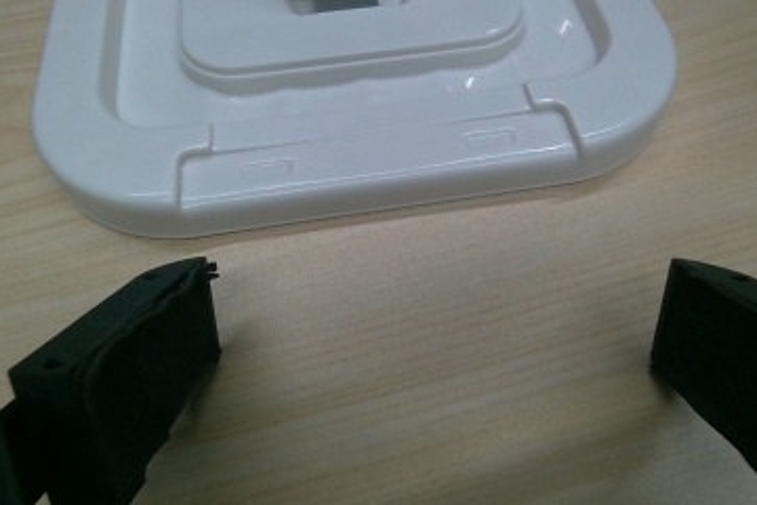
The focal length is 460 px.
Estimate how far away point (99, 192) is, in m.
0.105
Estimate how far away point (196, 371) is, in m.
0.079
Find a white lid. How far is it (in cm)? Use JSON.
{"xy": [358, 116], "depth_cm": 11.7}
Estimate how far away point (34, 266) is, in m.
0.110
